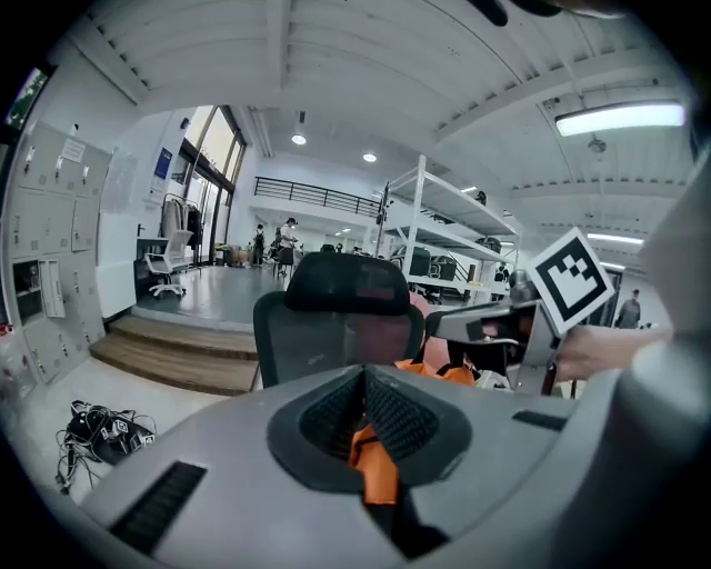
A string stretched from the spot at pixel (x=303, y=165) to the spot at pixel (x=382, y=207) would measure 20.9 ft.
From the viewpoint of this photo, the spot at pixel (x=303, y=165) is 19.4 ft away.
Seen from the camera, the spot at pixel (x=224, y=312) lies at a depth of 5.4 ft.
